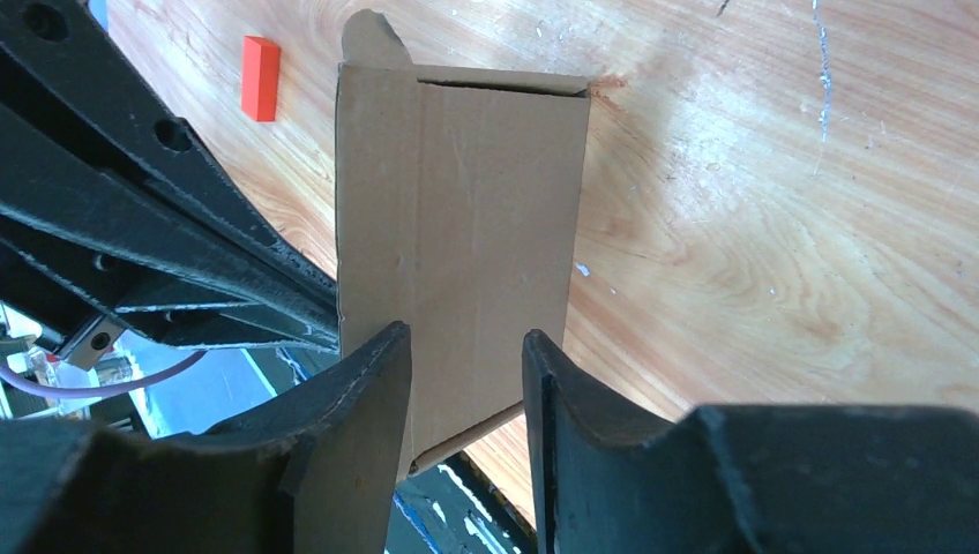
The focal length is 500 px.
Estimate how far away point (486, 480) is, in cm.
27.9
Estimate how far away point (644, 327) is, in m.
0.191
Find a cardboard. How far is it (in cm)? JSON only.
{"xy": [460, 139], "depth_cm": 14.2}
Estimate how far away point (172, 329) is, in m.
0.165
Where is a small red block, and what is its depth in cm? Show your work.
Position in the image: (263, 52)
Opposite edges: (259, 120), (262, 38)
Apparent span = √((262 − 259)² + (120 − 38)²) = 82 px
True span ≈ 5.2 cm
Distance = focal length × true span ÷ apparent span = 500 × 5.2 ÷ 82 = 31.7 cm
